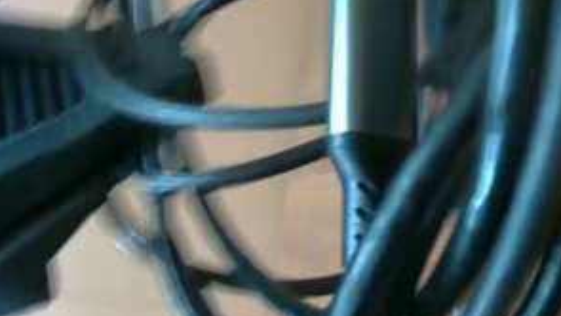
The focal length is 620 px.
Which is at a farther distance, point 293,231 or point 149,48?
point 293,231

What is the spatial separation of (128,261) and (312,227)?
316mm

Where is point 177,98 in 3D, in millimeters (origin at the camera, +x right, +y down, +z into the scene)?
(-25, -14, 159)

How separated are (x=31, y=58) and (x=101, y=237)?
800mm

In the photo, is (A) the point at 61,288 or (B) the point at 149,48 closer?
(B) the point at 149,48

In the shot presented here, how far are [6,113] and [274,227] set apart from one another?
82.6cm

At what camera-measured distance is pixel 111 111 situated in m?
0.15

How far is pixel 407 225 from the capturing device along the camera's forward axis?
0.08 metres

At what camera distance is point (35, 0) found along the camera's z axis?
36.70 inches

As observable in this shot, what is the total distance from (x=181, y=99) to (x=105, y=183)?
30 mm

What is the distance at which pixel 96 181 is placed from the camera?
16.6cm

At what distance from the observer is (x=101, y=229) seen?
93.1cm

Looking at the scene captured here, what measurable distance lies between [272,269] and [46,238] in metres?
0.81

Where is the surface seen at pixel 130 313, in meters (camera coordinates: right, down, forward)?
(-0.219, 0.230, 0.930)

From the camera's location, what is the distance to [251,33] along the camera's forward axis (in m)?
1.00

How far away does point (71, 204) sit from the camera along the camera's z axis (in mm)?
167

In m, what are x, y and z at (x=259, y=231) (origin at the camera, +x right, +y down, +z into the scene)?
(-0.030, 0.116, 0.975)

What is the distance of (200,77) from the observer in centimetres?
16.3

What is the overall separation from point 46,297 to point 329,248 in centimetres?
51.1

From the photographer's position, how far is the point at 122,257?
93.3 centimetres
